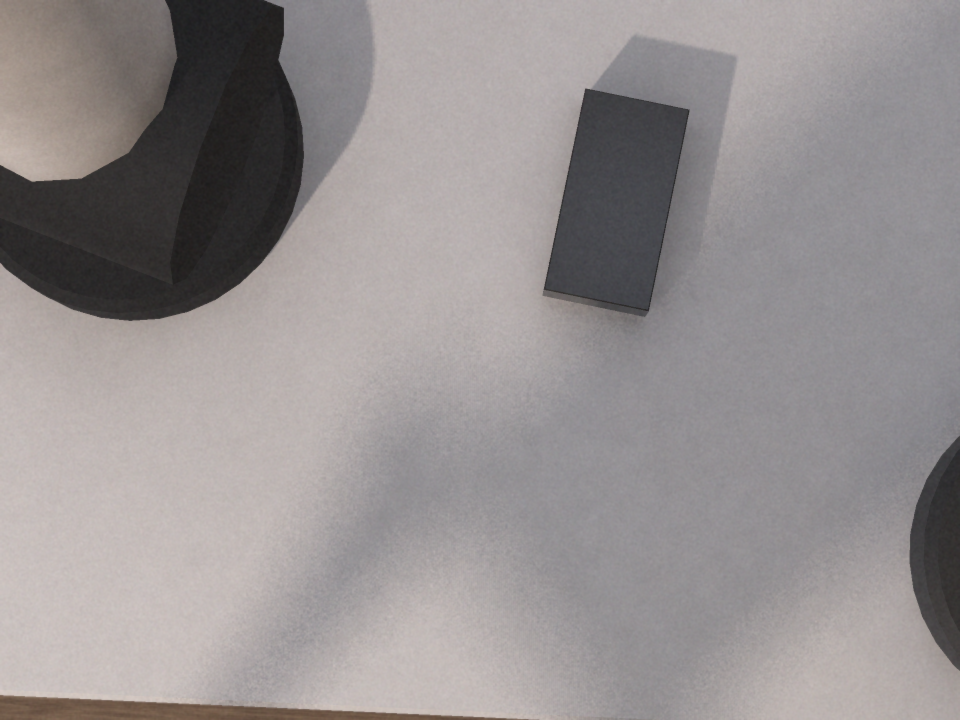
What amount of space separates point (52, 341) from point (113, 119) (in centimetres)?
21.0

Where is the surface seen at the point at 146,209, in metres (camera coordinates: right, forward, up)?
(-0.095, 0.684, 0.043)

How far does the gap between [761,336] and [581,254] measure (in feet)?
0.234

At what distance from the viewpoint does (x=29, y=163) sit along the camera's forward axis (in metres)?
0.662

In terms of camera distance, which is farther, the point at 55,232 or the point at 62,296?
the point at 62,296

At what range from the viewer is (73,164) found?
66.4 centimetres

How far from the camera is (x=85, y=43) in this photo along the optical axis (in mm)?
572

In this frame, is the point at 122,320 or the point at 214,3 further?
the point at 122,320

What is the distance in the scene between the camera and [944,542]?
0.794 meters

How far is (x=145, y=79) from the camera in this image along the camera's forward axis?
639mm

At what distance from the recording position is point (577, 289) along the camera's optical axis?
81.6 cm

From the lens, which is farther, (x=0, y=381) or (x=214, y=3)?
(x=0, y=381)

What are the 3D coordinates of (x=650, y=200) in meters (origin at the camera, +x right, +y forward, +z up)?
(0.058, 0.819, 0.054)

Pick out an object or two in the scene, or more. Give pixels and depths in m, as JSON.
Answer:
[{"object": "block", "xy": [616, 202], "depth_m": 0.819}]

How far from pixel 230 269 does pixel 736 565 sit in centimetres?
20.1

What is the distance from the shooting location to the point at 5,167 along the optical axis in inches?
27.10

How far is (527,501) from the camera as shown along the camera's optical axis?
0.831 m
